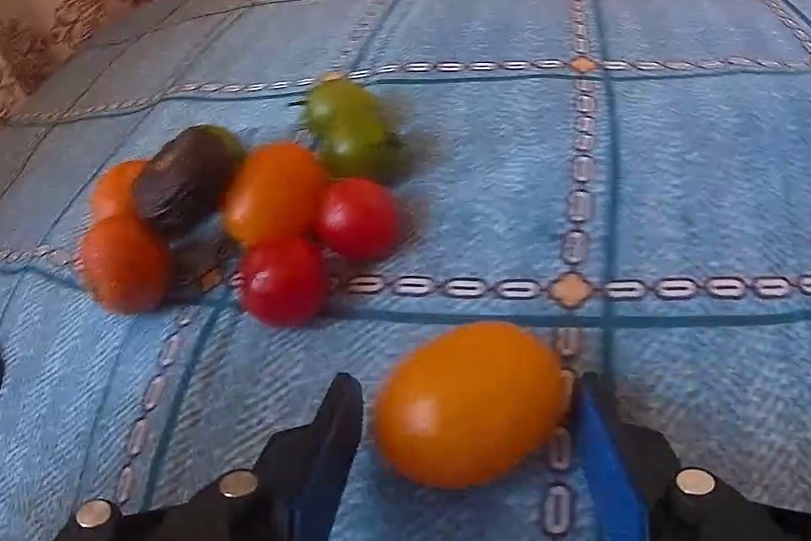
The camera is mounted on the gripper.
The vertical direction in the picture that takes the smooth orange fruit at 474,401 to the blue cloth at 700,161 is up.
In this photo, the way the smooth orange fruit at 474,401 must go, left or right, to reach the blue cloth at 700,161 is right.
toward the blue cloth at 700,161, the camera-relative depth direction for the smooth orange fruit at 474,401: farther
